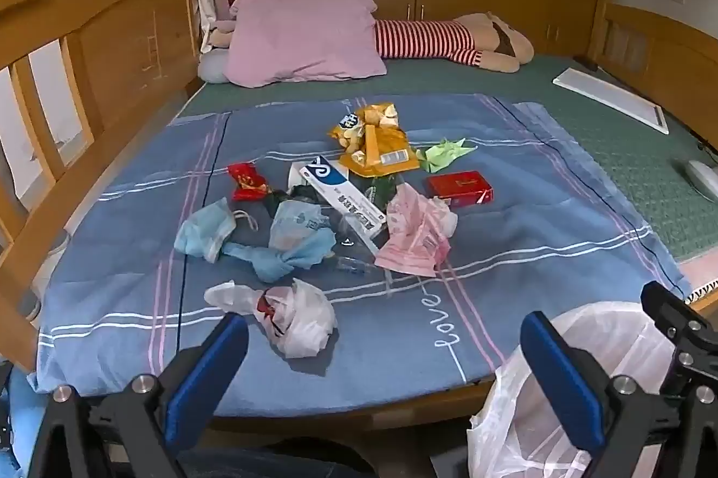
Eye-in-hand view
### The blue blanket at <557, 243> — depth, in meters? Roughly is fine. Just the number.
0.44

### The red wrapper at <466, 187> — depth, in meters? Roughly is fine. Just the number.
0.49

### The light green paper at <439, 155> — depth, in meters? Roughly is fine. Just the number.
0.55

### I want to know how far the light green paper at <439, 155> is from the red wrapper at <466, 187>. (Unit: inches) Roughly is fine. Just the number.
3

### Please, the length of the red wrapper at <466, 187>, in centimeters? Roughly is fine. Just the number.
10

